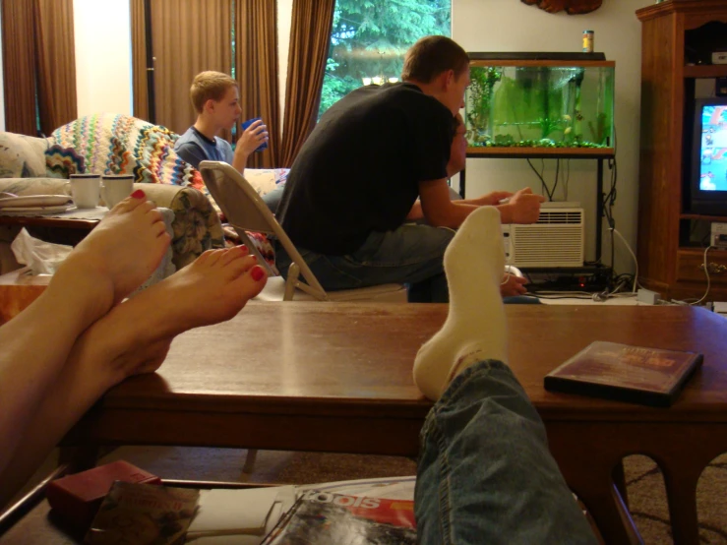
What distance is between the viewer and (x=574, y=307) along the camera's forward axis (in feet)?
4.32

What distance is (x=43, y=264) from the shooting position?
207 centimetres

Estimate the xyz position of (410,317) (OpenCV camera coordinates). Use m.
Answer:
(0.08, 0.07, 1.24)

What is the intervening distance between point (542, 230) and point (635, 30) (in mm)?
1394

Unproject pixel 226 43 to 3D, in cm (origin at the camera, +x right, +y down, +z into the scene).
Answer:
(-86, -145, 476)

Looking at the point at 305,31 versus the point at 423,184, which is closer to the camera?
the point at 423,184

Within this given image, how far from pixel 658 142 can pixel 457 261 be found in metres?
3.69

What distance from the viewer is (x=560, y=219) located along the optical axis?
14.2 feet

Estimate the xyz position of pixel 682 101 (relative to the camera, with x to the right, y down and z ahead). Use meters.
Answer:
(1.67, -0.90, 3.96)

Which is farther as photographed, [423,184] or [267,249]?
[267,249]

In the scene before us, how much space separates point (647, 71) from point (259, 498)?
402cm

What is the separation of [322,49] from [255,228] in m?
2.95

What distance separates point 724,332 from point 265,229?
1.22 metres

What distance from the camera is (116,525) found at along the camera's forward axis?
90cm

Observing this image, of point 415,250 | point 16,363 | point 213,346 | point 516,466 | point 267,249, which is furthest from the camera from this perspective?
point 267,249

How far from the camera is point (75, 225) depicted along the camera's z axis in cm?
197

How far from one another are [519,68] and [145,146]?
2.22 meters

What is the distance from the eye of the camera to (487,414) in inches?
25.5

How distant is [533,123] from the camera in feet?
15.4

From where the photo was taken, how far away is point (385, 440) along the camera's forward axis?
84cm

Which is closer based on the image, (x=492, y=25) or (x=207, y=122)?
(x=207, y=122)

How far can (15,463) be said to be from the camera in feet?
2.66

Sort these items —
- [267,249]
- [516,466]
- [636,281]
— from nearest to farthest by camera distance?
1. [516,466]
2. [267,249]
3. [636,281]
